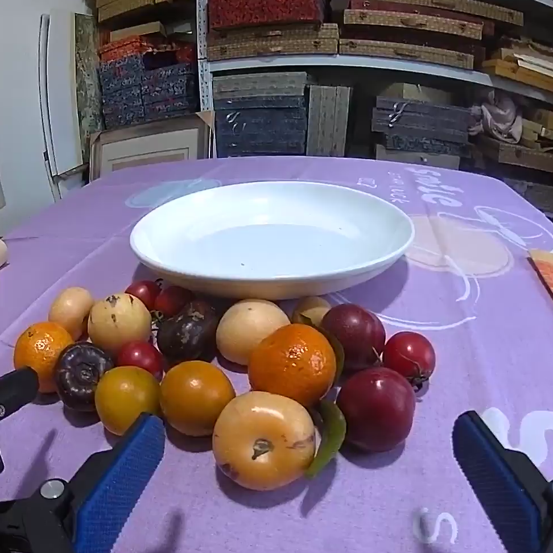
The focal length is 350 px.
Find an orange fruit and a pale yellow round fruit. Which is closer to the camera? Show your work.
Orange fruit: pixel (292, 363), depth ≈ 16.4 cm
Pale yellow round fruit: pixel (248, 321), depth ≈ 20.4 cm
Depths: 16.4 < 20.4
Closer: orange fruit
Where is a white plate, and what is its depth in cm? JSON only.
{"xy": [254, 239], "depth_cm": 33.8}
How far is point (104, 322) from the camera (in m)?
0.191
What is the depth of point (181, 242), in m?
0.331
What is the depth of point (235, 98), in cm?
125.1
